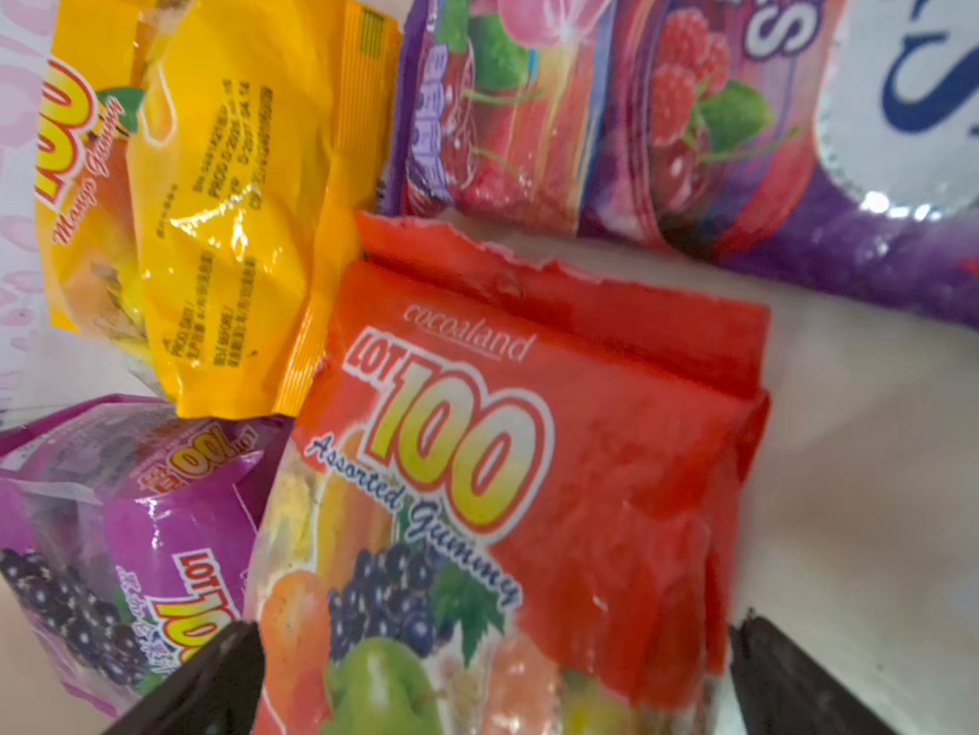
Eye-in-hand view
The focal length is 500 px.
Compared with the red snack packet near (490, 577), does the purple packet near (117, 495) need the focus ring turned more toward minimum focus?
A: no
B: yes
A
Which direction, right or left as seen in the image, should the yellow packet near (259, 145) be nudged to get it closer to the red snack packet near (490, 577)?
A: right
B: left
A
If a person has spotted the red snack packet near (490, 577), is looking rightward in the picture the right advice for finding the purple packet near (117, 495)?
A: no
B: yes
A
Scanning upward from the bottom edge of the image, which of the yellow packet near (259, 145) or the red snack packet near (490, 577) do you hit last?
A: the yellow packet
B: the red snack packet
A
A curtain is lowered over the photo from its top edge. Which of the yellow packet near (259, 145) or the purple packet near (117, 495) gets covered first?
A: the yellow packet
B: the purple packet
A
